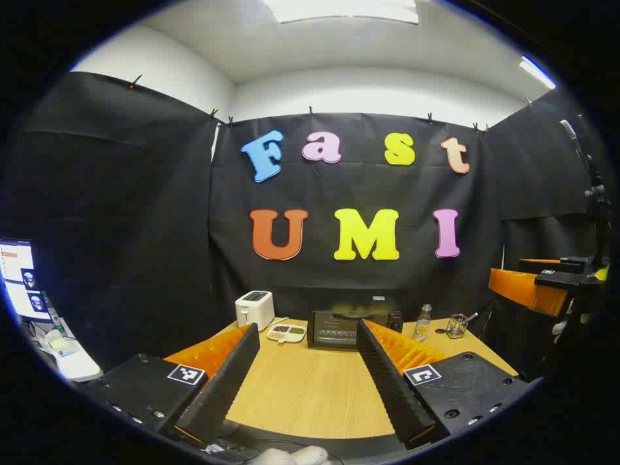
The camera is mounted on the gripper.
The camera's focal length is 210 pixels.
farther from lens, pixel (434,155) or pixel (239,98) = pixel (239,98)
farther one between pixel (355,205) and pixel (395,313) = pixel (355,205)
pixel (287,191) depth from viewpoint (centimeters) = 107.5
